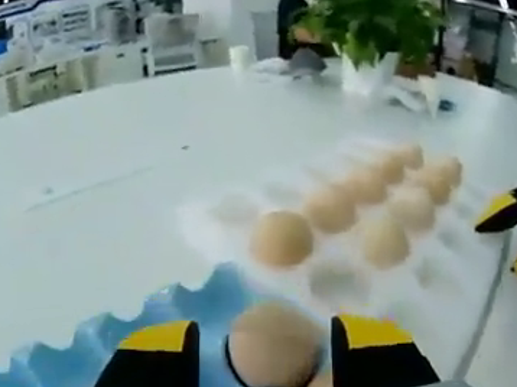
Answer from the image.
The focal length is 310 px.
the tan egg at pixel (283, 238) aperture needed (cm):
4.0
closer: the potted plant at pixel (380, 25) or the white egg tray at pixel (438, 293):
white egg tray
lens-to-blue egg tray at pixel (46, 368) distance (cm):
10.9
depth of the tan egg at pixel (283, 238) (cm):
18.9
